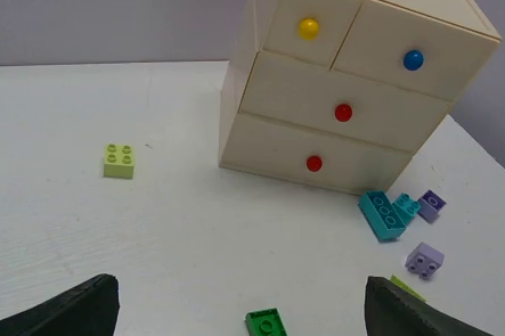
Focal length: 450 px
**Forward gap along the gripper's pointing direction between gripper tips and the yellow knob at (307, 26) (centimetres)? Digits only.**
32.8

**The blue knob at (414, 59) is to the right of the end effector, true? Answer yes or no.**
Yes.

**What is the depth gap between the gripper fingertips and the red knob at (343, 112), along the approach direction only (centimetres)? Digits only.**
33.6

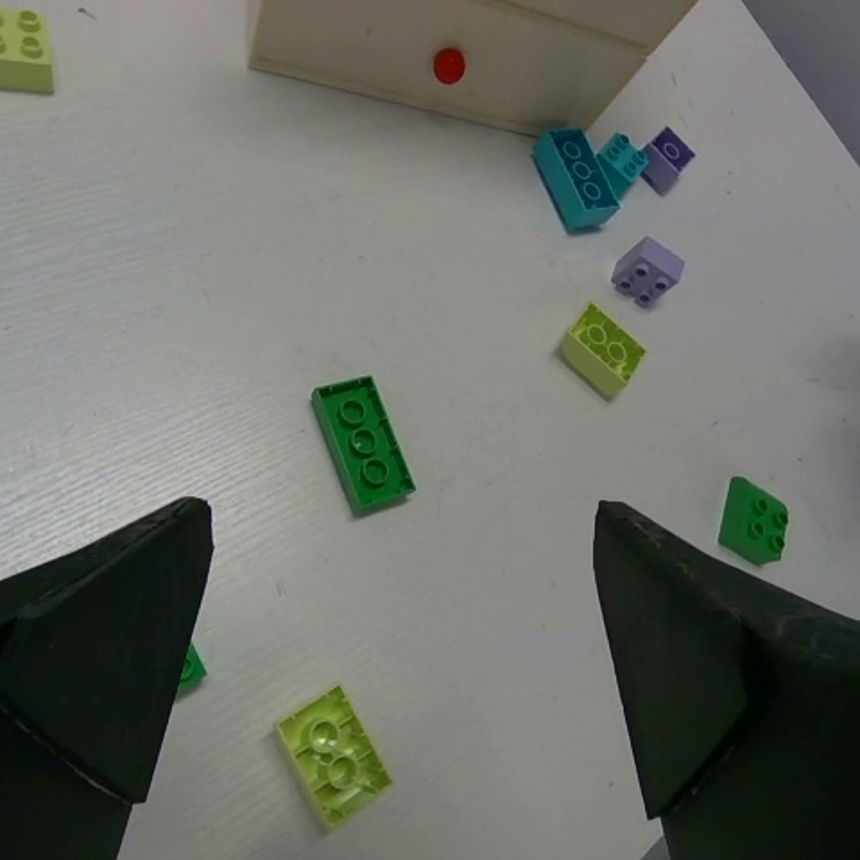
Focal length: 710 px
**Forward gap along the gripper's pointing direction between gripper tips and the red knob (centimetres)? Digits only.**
35.1

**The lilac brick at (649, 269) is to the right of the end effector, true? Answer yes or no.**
Yes.

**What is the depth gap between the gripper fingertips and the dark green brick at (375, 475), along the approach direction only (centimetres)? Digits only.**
12.5

